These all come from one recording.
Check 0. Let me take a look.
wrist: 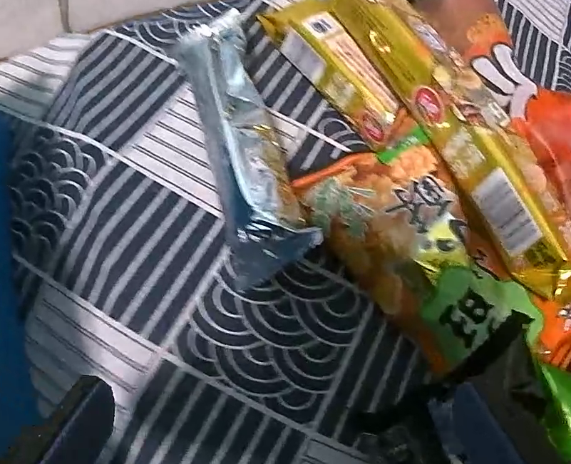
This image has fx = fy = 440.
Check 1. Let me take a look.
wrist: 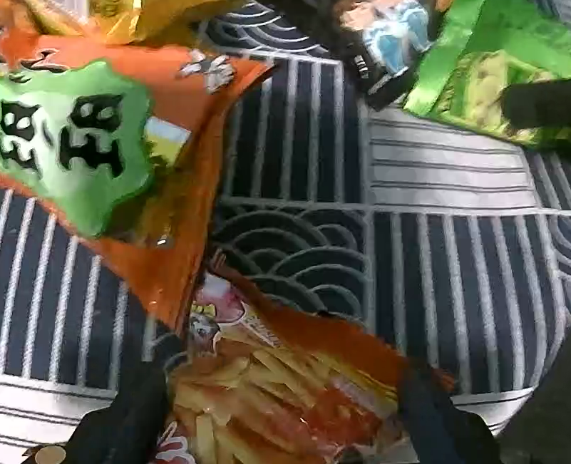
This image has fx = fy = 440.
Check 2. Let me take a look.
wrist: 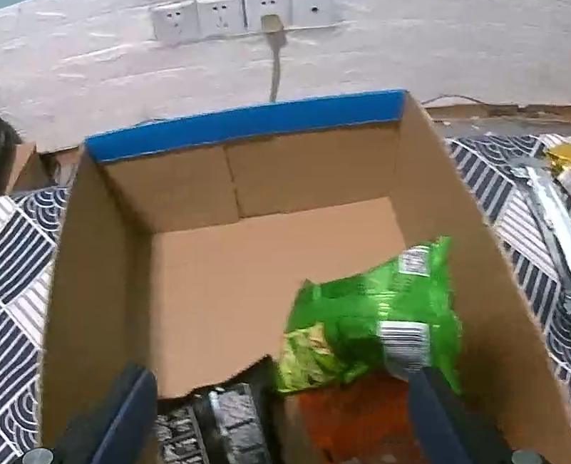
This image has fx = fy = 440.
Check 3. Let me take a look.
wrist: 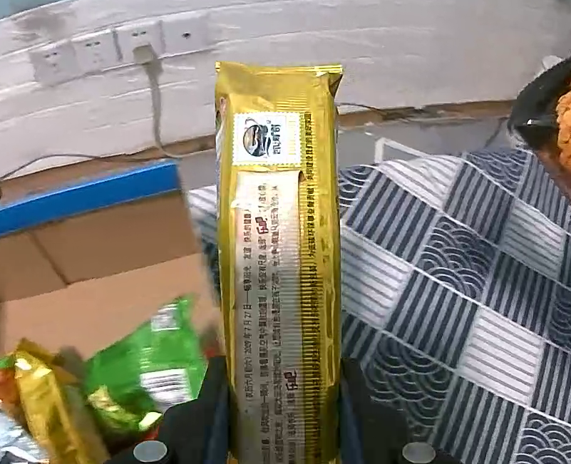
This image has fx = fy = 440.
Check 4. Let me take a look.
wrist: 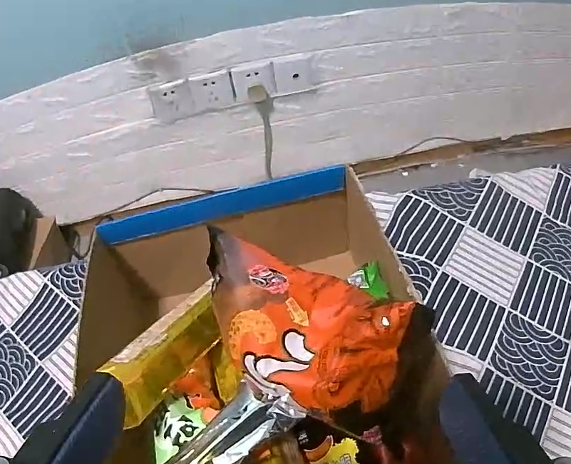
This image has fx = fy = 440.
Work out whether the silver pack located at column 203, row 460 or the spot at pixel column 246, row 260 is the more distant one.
The spot at pixel column 246, row 260.
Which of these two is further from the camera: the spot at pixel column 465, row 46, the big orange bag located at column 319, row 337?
The spot at pixel column 465, row 46.
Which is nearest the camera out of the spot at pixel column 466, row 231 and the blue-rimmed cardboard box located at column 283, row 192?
The blue-rimmed cardboard box located at column 283, row 192.
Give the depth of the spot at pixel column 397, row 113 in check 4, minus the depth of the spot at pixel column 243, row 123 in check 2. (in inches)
27.0 in.
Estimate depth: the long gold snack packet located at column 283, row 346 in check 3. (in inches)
About 4.2 in.
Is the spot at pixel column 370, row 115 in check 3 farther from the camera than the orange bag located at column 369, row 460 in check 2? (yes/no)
Yes.
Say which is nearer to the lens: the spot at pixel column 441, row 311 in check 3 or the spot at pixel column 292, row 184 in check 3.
The spot at pixel column 292, row 184 in check 3.
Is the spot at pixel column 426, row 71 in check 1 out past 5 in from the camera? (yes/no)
Yes.
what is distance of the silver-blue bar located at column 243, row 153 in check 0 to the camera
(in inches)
About 7.9 in.
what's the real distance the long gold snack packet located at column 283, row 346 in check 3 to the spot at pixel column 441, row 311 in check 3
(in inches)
About 11.5 in.
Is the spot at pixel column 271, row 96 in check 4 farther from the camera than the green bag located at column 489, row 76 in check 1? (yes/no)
Yes.
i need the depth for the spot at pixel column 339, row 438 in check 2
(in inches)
About 9.5 in.
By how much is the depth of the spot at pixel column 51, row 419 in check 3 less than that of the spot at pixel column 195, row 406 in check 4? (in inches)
1.8 in.
